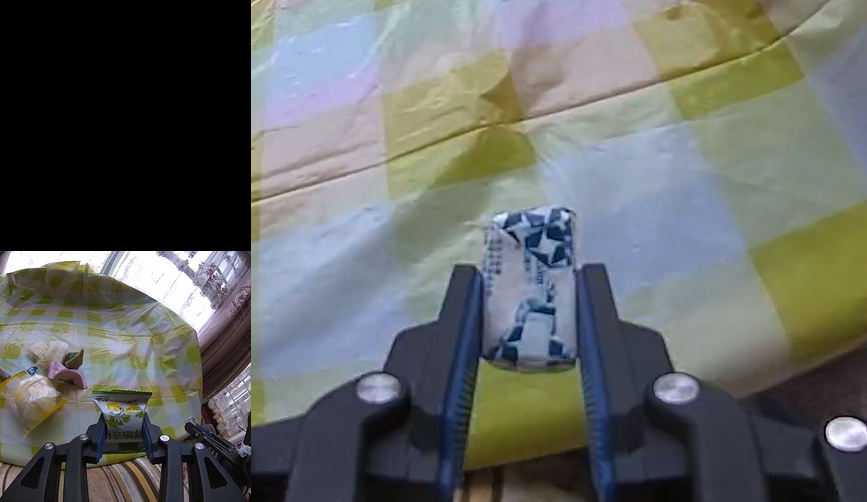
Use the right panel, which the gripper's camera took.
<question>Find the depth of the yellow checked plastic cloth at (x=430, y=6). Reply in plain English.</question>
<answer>The range from the camera to the yellow checked plastic cloth at (x=430, y=6) is 9.5 inches.</answer>
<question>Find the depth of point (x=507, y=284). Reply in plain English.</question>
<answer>The range from the camera to point (x=507, y=284) is 4.6 inches.</answer>
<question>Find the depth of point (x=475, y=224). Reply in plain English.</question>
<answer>The range from the camera to point (x=475, y=224) is 7.7 inches.</answer>
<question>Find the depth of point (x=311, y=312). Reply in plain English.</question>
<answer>The range from the camera to point (x=311, y=312) is 7.3 inches.</answer>
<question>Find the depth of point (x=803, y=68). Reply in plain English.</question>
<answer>The range from the camera to point (x=803, y=68) is 8.0 inches.</answer>
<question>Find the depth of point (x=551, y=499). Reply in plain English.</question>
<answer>The range from the camera to point (x=551, y=499) is 6.8 inches.</answer>
